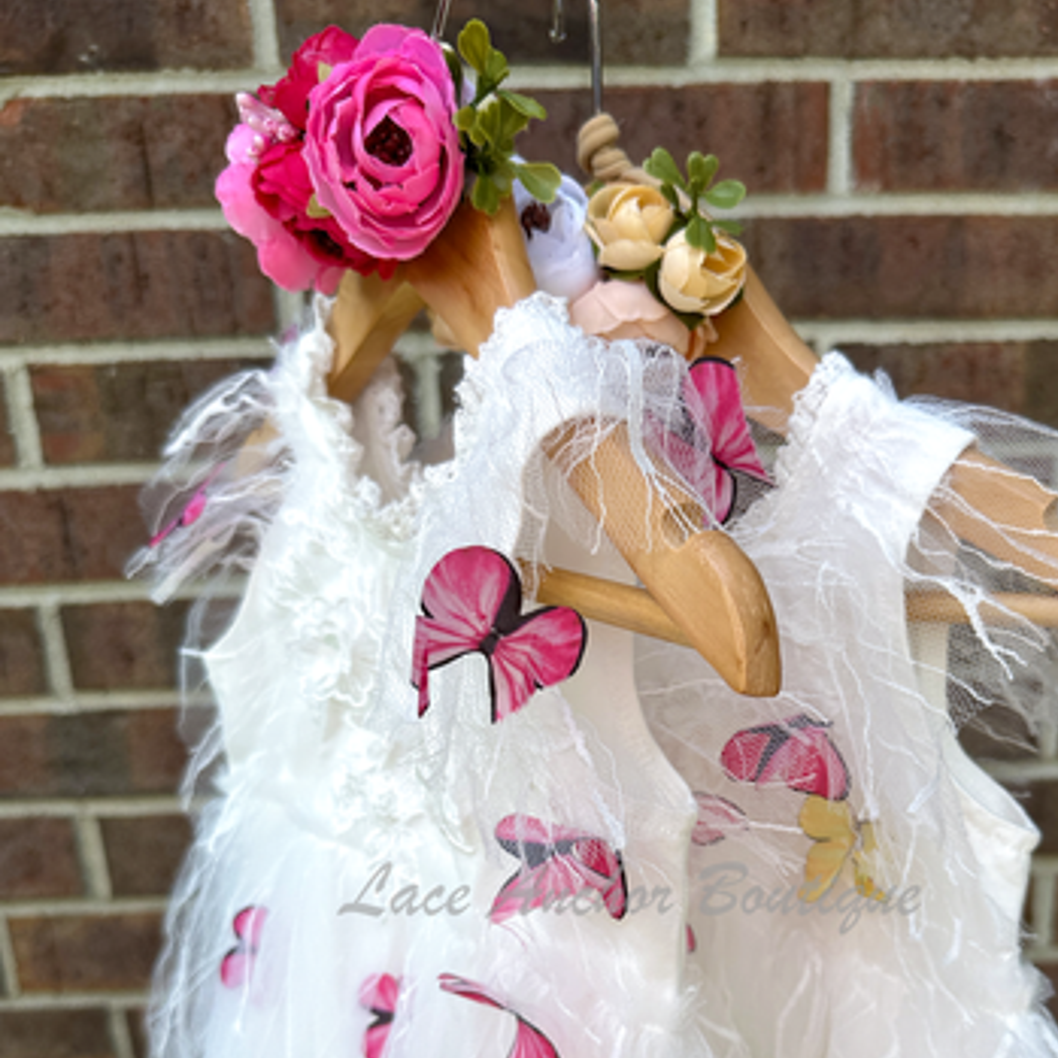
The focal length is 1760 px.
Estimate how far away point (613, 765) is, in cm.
67.4
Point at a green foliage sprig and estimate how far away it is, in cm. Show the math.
Location: (495, 125)
Opposite edges: (468, 25), (510, 195)
Apparent size = √((510 - 468)² + (195 - 25)²) = 175 px
Real size ≈ 6.5 cm
Depth = focal length × real size / apparent size = 1760 × 6.5 / 175 = 65.4 cm
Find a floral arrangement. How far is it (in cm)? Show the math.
Location: (374, 153)
Opposite edges: (225, 213), (532, 98)
Apparent size = √((532 - 225)² + (213 - 98)²) = 328 px
Real size ≈ 12.0 cm
Depth = focal length × real size / apparent size = 1760 × 12.0 / 328 = 64.4 cm
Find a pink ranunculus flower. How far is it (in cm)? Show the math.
Location: (386, 143)
Opposite edges: (386, 25), (386, 259)
Apparent size = 259 - 25 = 234 px
Real size ≈ 8.5 cm
Depth = focal length × real size / apparent size = 1760 × 8.5 / 234 = 63.9 cm
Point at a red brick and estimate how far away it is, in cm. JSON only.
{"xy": [1038, 134], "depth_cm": 88.2}
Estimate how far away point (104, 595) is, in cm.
95.8
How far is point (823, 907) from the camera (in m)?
0.773
